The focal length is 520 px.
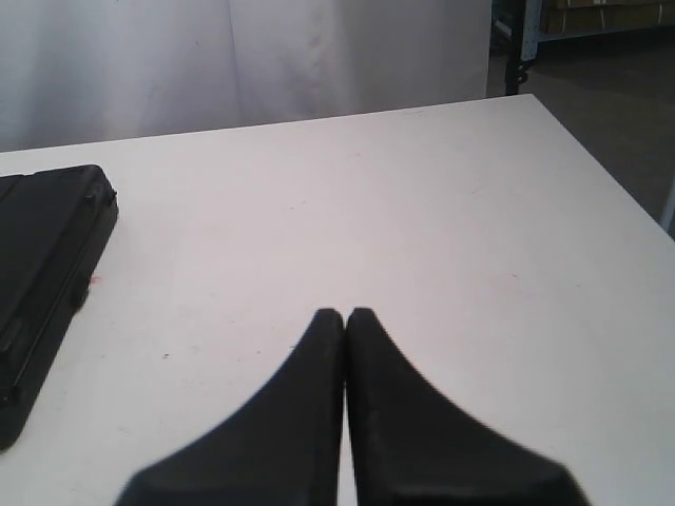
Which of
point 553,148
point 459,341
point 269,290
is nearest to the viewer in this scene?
point 459,341

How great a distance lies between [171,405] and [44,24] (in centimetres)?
69.8

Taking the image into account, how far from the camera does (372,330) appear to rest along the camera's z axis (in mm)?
103

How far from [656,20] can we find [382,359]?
12.583 ft

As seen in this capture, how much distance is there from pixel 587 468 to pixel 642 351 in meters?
0.098

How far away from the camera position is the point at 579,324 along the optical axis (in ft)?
1.163

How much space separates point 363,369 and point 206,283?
0.355 meters

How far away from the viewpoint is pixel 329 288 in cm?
40.7

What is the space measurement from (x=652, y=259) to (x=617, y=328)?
88mm

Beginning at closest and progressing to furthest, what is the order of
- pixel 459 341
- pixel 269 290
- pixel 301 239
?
pixel 459 341 < pixel 269 290 < pixel 301 239

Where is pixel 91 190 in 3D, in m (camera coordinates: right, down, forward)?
(-0.218, -0.038, 0.465)

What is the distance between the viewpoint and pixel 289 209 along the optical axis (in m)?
0.507

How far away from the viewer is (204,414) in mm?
321

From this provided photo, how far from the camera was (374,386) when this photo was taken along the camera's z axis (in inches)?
3.22

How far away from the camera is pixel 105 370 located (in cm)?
35.8

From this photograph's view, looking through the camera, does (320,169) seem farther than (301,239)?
Yes

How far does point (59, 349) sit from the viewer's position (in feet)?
1.240

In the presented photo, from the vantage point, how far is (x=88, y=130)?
86.9 cm

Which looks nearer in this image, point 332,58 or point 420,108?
point 420,108

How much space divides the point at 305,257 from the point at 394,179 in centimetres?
15.0

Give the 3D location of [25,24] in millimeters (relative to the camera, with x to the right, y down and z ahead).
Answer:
(-461, -309, 779)

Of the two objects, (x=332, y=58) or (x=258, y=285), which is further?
(x=332, y=58)

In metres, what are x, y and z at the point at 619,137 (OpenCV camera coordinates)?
(1.189, -0.398, 2.201)
